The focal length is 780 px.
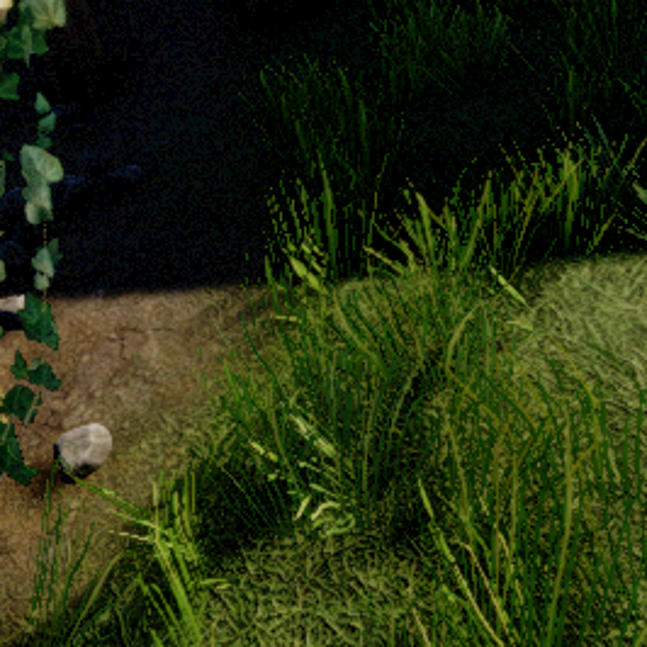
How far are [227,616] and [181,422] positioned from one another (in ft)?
2.70

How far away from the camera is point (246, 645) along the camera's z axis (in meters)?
2.20

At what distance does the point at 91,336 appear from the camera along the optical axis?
3.52 meters

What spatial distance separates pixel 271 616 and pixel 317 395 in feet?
2.15

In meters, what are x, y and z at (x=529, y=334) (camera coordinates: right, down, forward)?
(0.71, 0.02, 2.67)

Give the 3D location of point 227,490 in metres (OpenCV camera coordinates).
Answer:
(-0.29, 0.49, 2.64)

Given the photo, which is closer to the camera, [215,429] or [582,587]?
[582,587]

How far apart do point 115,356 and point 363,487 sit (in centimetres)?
141

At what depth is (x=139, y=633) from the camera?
90.9 inches

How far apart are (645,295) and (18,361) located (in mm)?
2174

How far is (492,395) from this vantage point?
247cm

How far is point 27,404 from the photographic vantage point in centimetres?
248

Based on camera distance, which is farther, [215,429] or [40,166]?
[215,429]

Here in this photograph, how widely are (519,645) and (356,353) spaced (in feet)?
3.47

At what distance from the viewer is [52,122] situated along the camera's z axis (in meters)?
2.05

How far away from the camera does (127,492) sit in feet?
8.96

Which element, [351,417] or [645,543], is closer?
[645,543]

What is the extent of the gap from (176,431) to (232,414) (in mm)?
336

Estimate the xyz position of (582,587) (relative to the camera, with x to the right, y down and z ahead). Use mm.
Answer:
(628, 604, 1983)

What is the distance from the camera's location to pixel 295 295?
3185 mm

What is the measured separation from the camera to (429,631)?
2107mm
